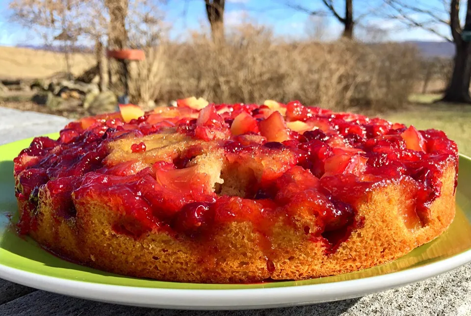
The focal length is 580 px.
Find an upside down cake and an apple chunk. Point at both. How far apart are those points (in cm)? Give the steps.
Upside down cake: at (234, 190), depth ≈ 30.6 cm
Apple chunk: at (345, 165), depth ≈ 29.9 cm
Difference in the image plane ≈ 5.9 cm
Depth difference = 30.6 - 29.9 = 0.7 cm
Total distance = √(difference in the image plane² + depth difference²) = √(5.9² + 0.7²) = 5.9 cm
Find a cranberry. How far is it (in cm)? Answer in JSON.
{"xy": [194, 218], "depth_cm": 27.1}
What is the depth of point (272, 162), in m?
0.303
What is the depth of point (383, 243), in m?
0.290
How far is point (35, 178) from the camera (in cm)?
32.6
